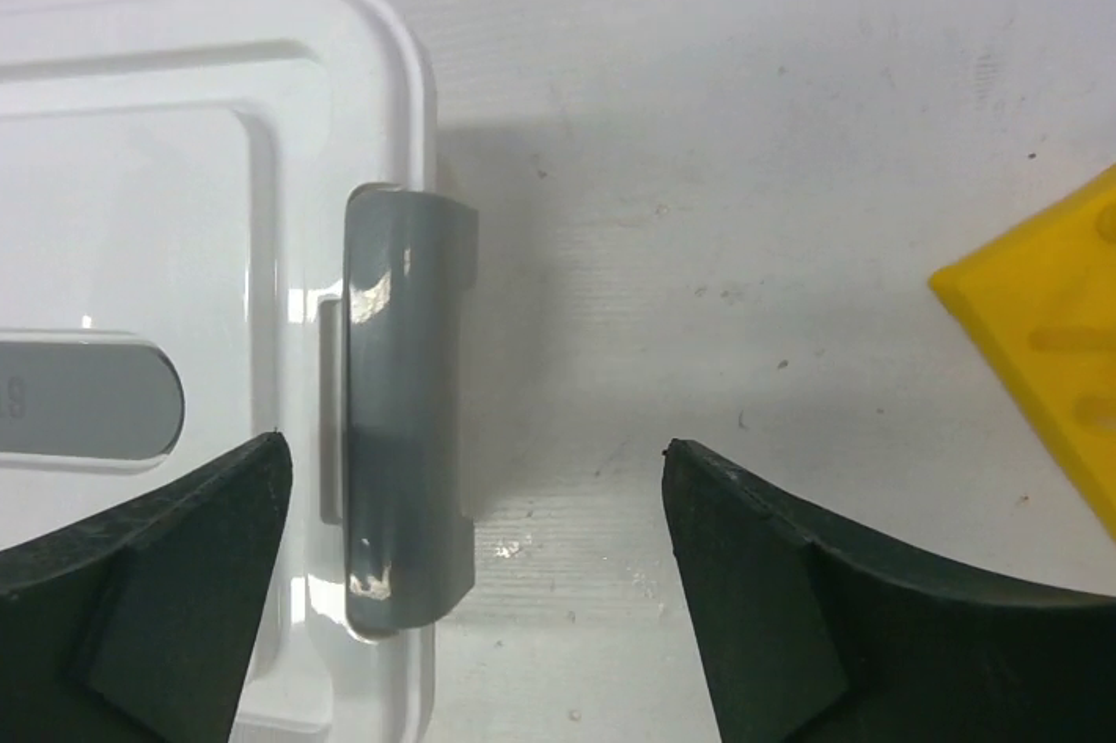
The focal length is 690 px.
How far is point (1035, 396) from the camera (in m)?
0.258
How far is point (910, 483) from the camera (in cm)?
28.0
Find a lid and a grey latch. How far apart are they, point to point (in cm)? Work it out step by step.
Lid: pixel (102, 154), depth ≈ 17.5 cm
Grey latch: pixel (407, 228), depth ≈ 15.8 cm
Gap across the image ≈ 8.4 cm
Depth gap = 17.5 - 15.8 = 1.7 cm
Total distance = √(gap across the image² + depth gap²) = √(8.4² + 1.7²) = 8.6 cm
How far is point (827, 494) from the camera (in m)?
0.287
